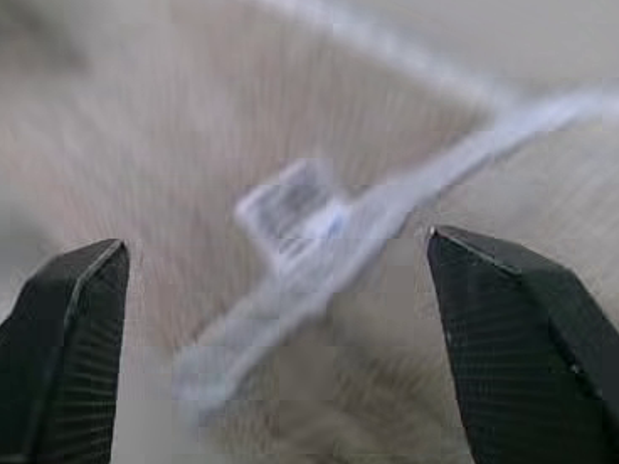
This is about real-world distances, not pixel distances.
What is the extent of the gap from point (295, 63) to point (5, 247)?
98 millimetres

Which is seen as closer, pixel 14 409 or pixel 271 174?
pixel 14 409

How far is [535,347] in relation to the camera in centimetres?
7.4

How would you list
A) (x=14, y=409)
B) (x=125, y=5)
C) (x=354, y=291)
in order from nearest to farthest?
1. (x=14, y=409)
2. (x=354, y=291)
3. (x=125, y=5)

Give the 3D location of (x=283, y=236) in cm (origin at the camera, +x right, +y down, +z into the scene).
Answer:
(-0.6, 0.1, 16.0)

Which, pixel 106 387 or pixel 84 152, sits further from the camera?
pixel 84 152

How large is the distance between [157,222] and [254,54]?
0.205ft

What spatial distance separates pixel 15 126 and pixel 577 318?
0.175 metres

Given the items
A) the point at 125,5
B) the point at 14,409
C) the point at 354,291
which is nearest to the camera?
the point at 14,409

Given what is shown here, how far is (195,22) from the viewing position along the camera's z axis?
0.682 feet

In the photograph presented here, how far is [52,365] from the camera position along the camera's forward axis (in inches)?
2.51

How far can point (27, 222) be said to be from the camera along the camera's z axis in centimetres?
17.9

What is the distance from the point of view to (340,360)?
136 mm

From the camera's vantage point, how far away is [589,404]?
66 mm

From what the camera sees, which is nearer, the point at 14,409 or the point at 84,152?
the point at 14,409

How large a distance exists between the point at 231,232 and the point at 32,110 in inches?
3.31

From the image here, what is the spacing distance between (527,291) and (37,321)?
0.054m

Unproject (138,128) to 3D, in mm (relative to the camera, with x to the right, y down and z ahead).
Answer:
(-49, -30, 187)

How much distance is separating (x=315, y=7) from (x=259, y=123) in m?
0.051

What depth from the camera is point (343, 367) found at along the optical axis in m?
0.136

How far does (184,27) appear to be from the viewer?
0.680ft

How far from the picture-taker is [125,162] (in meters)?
0.182

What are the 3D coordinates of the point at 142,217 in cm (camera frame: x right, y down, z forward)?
(-4.4, -0.4, 17.1)
